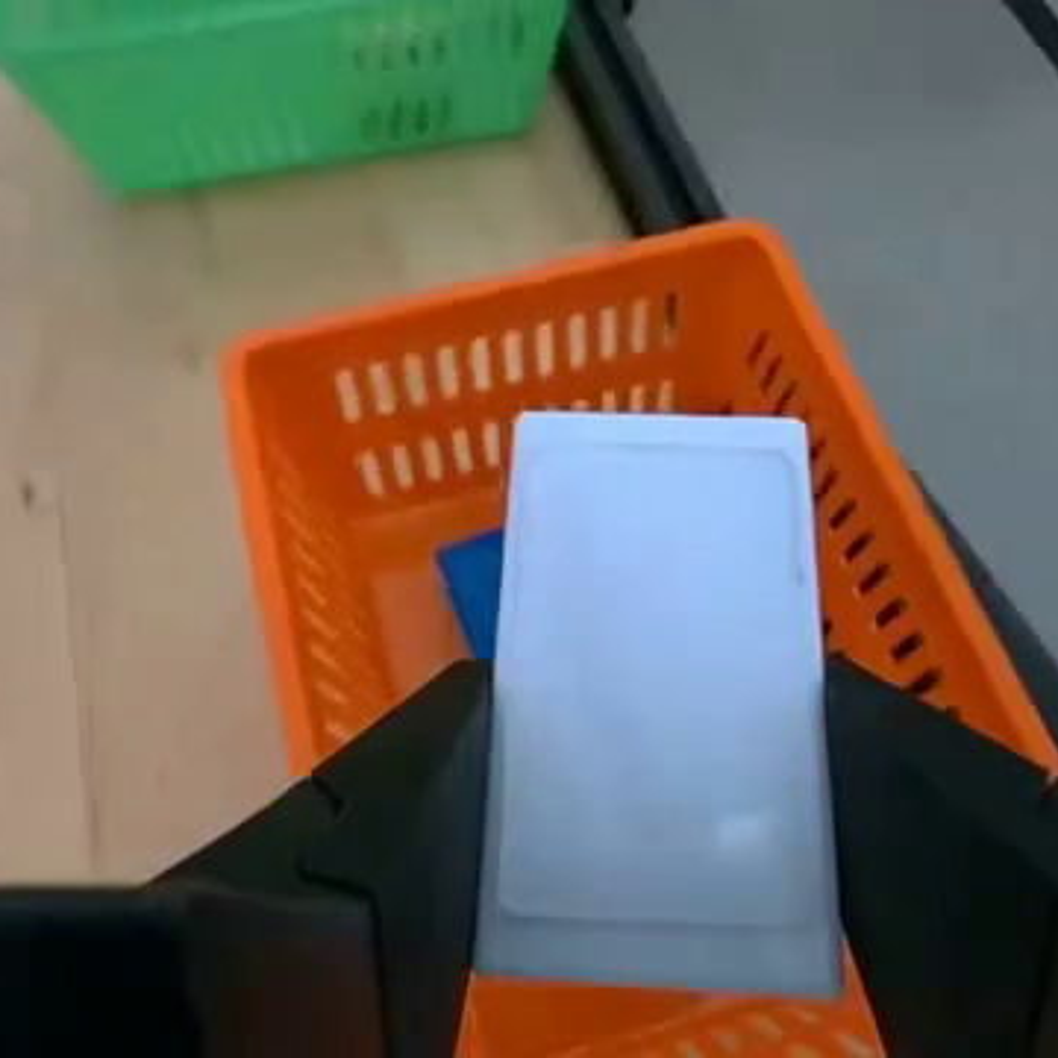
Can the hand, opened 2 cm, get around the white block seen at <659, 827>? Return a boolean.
false
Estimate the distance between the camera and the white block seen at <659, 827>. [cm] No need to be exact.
9 cm
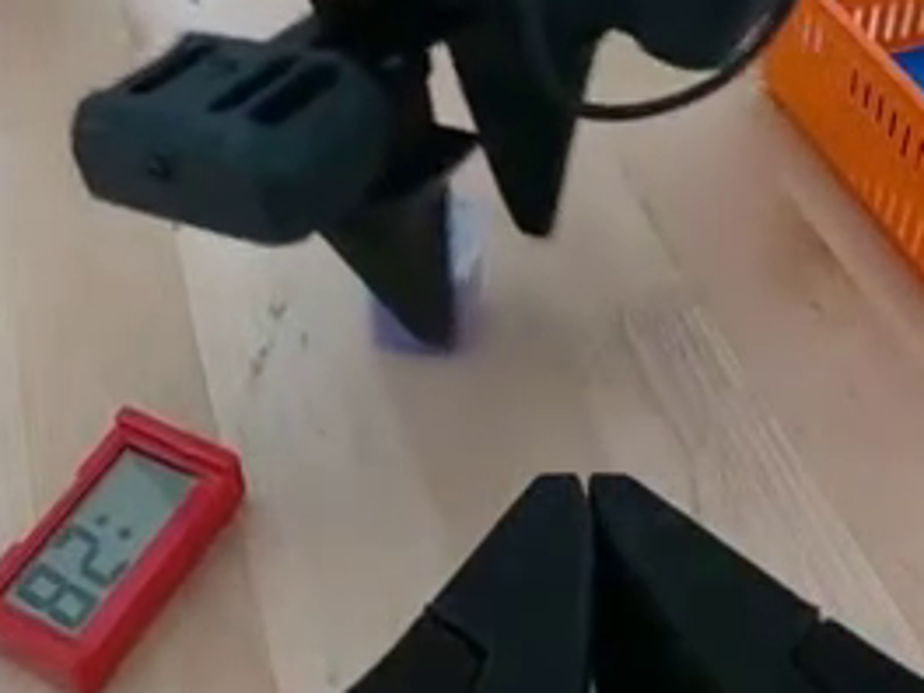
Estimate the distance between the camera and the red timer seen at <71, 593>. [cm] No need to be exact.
25 cm
